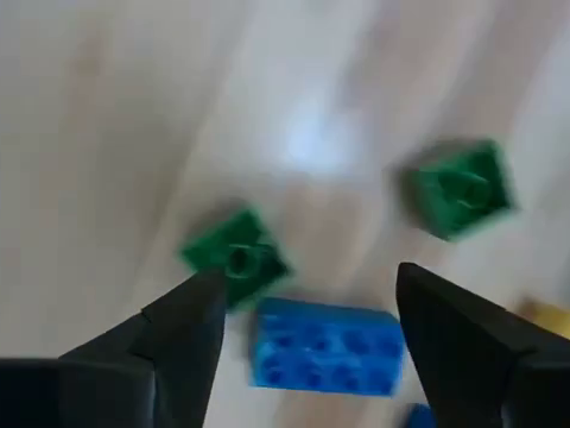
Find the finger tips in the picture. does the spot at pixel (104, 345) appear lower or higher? The spot at pixel (104, 345) is lower in the picture.
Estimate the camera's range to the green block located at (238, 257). Roughly 14.7 cm from the viewpoint.
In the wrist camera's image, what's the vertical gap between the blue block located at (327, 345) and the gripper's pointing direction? Shift 4.8 cm down to line up.
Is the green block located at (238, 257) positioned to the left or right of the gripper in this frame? Left, no doubt.
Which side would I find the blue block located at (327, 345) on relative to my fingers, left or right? Right!
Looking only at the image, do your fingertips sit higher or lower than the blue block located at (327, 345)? The fingertips are higher in the image.
